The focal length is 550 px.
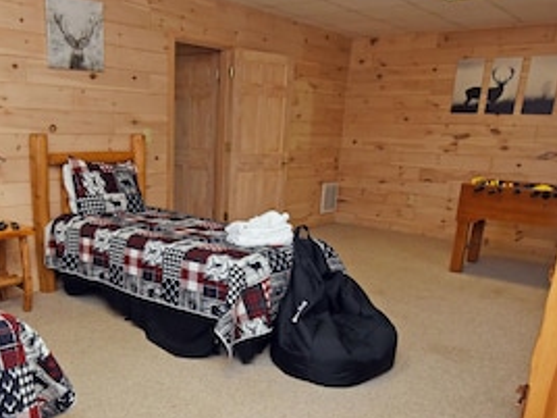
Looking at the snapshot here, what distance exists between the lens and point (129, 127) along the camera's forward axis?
4393 millimetres

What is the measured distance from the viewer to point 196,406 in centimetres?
225

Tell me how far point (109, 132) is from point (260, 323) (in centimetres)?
231

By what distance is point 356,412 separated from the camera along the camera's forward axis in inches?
91.9

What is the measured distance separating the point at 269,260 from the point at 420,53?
451cm

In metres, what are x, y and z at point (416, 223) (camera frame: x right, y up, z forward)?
(1.51, -0.22, 6.66)

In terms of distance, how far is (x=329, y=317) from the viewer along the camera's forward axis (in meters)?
2.76

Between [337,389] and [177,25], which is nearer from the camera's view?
[337,389]

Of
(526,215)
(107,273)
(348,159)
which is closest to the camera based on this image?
(107,273)

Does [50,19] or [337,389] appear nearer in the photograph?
[337,389]

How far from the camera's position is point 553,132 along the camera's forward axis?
5.97 metres

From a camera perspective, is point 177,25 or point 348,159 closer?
point 177,25

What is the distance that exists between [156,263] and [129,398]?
32.2 inches

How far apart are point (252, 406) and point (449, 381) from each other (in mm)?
1020

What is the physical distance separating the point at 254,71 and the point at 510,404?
12.6 feet

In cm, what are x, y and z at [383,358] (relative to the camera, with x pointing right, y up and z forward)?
(49, -73, 268)

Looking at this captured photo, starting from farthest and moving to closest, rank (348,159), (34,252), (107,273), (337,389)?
(348,159), (34,252), (107,273), (337,389)

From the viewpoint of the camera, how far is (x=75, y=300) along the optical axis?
3547 millimetres

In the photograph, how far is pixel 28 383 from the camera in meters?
1.61

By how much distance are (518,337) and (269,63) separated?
343 centimetres

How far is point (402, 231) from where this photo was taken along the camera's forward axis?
672cm

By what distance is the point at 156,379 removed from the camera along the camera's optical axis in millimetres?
2476

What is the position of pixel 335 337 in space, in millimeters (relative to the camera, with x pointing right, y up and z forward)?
(256, -623, 2625)
